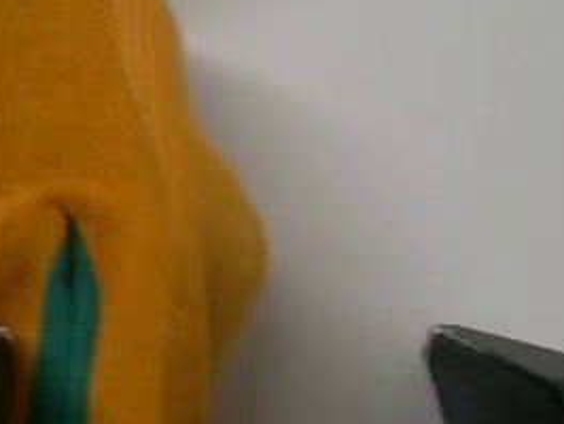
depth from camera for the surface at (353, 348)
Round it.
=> 11 cm
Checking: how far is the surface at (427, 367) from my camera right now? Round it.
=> 11 cm
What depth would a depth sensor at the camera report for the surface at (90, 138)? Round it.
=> 10 cm
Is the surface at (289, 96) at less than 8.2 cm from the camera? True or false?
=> false
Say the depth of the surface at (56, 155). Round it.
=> 10 cm
